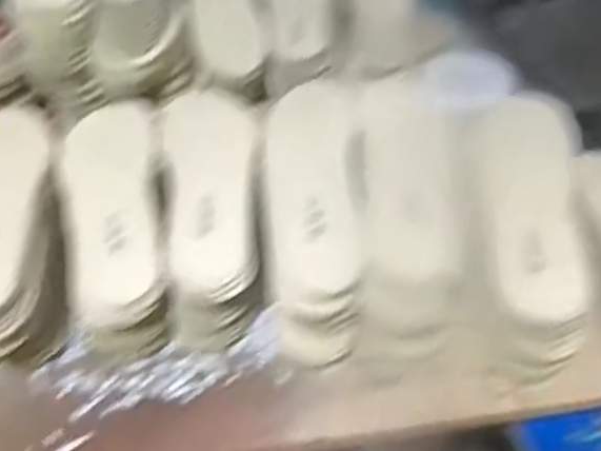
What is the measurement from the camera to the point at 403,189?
0.543m

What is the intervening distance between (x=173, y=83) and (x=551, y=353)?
47.8 centimetres

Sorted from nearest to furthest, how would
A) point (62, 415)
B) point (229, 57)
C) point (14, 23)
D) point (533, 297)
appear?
point (533, 297) < point (62, 415) < point (14, 23) < point (229, 57)

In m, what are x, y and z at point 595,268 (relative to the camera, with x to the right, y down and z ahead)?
(0.258, 0.037, 0.568)

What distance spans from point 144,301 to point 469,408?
278 mm

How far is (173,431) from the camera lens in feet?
1.760

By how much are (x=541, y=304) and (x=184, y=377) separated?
0.298 m

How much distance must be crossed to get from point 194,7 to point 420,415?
52.7 cm

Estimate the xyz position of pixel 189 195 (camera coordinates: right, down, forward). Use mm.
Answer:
(-95, -26, 564)

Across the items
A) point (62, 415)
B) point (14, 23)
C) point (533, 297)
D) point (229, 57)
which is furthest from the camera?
point (229, 57)

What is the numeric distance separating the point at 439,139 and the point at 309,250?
157 mm

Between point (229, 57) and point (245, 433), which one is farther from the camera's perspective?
point (229, 57)

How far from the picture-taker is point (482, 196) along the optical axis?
20.83 inches

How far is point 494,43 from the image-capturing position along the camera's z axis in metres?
0.892

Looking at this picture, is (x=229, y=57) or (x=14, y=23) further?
(x=229, y=57)

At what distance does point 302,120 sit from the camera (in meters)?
0.613

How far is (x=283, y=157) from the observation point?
23.20 inches

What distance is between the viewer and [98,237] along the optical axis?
0.540 meters

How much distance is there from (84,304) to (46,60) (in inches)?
11.93

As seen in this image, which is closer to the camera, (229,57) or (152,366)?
(152,366)

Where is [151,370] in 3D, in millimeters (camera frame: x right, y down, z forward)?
(-128, 124, 567)

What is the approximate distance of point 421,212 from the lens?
0.526m

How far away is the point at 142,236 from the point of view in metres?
0.544
